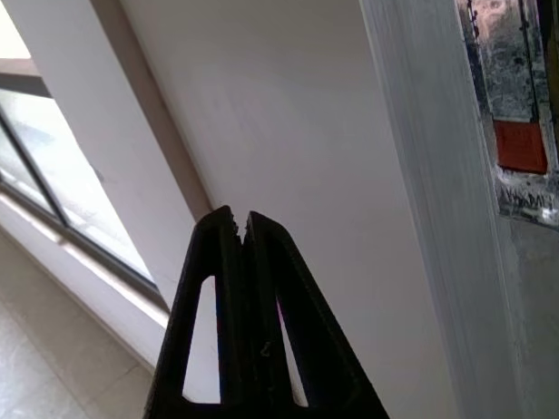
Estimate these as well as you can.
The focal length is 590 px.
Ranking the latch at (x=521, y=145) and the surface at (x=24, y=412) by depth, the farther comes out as the surface at (x=24, y=412).
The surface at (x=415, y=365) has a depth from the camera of 0.714 m.
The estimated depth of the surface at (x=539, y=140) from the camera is 0.157 m.
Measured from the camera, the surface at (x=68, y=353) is 2.367 m away.
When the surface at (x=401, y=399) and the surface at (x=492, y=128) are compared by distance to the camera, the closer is the surface at (x=492, y=128).
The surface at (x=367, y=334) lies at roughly 0.753 m from the camera.
